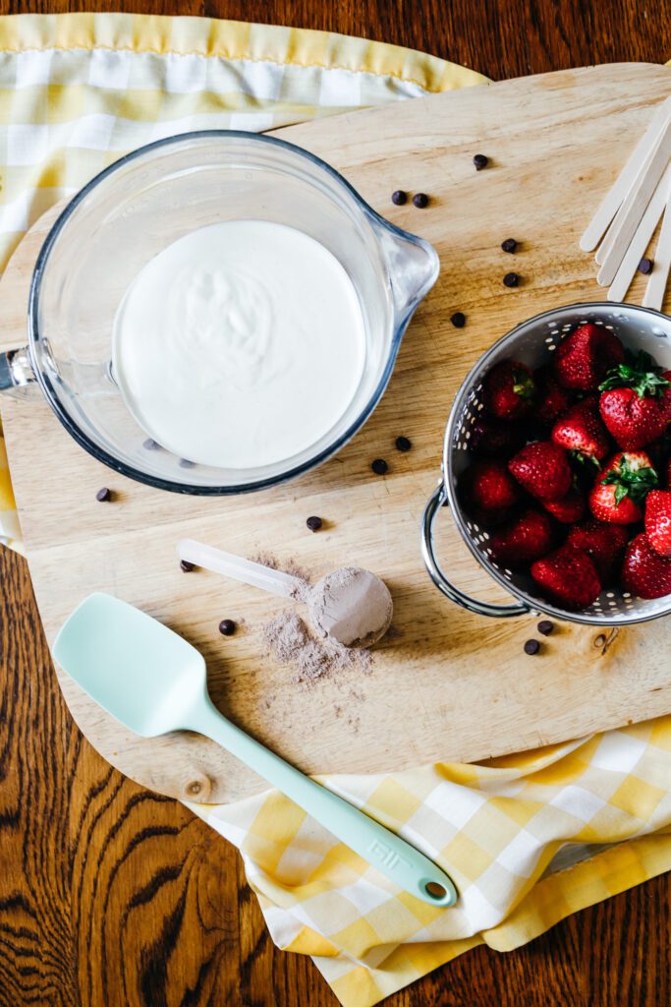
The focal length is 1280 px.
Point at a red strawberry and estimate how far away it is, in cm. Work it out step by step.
Location: (568, 577)
Endpoints: (536, 560), (597, 596)
Size in the image = sqrt((597 - 536)^2 + (596 - 560)^2) = 71 px
Actual size ≈ 3.7 cm
Distance = focal length * actual size / size in the image = 1280 * 3.7 / 71 = 66.7 cm
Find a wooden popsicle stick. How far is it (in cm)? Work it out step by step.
Location: (622, 211)
Endpoints: (596, 264), (660, 132)
Size in the image = sqrt((660 - 596)^2 + (264 - 132)^2) = 147 px
Actual size ≈ 8.2 cm
Distance = focal length * actual size / size in the image = 1280 * 8.2 / 147 = 71.4 cm
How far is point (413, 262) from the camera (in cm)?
67.6
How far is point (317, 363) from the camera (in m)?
0.69
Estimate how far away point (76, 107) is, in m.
0.79
